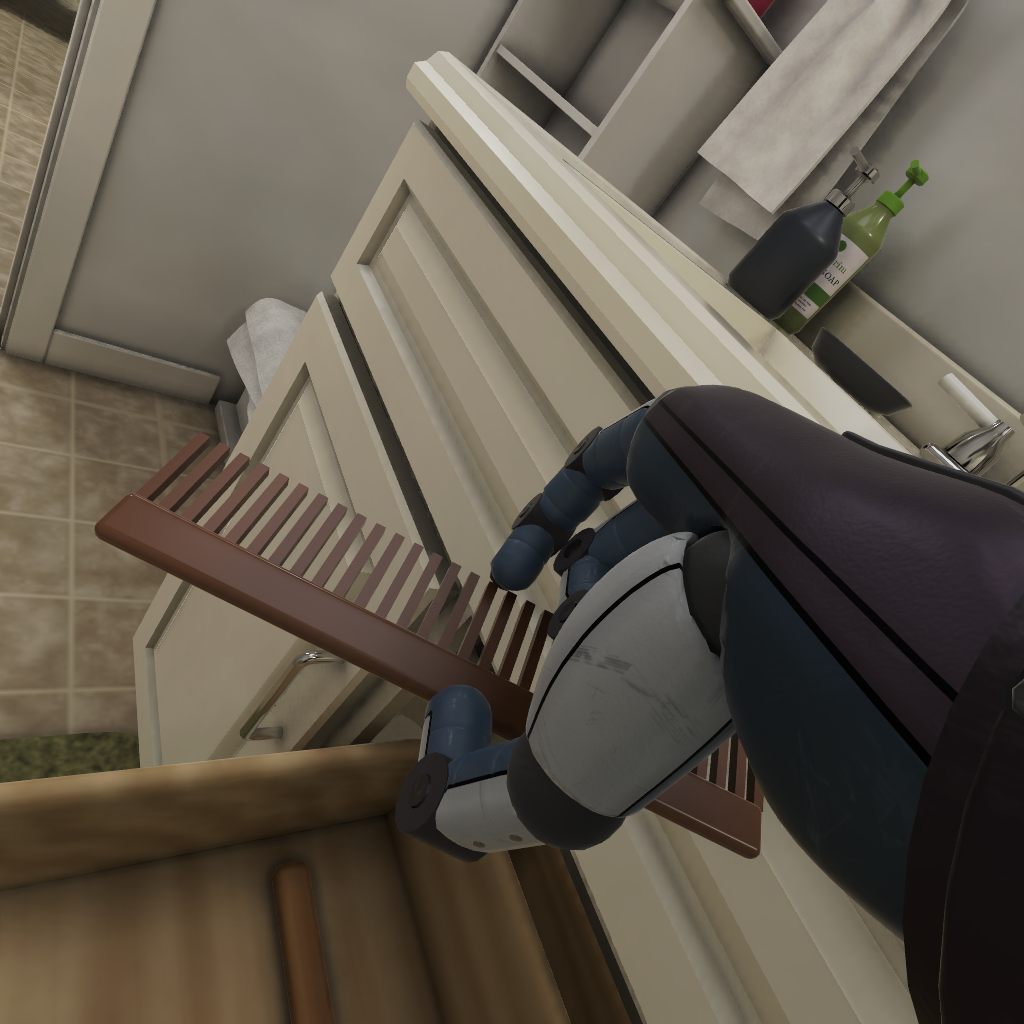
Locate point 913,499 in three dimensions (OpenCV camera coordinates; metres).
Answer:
(0.038, -0.001, 0.061)

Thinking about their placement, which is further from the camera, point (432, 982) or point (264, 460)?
point (264, 460)

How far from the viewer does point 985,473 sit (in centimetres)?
63.9

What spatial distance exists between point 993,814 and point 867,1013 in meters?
0.216

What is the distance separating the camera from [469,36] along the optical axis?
1.119 meters

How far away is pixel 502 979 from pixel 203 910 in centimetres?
19.0

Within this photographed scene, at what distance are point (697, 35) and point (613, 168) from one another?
182 millimetres

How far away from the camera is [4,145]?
1.673 metres

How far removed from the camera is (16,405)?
3.733ft

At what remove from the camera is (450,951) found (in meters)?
0.438

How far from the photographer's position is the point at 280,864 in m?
0.440

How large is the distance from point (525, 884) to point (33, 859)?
61.6 centimetres

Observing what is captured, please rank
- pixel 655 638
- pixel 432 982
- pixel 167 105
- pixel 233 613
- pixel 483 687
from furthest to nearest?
pixel 167 105 → pixel 233 613 → pixel 432 982 → pixel 483 687 → pixel 655 638

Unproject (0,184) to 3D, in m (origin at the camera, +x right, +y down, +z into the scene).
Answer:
(-1.233, -0.790, 1.549)

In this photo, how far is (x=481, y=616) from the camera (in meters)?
0.152

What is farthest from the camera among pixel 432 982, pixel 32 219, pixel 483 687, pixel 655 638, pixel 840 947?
pixel 32 219

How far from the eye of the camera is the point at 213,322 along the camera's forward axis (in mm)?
1321

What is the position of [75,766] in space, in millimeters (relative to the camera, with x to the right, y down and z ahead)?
(-545, 318, 803)

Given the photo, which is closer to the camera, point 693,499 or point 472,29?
point 693,499

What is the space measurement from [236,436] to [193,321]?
24.4cm

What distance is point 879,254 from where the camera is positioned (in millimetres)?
765

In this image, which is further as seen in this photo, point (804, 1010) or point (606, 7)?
point (606, 7)

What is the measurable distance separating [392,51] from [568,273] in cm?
104.3
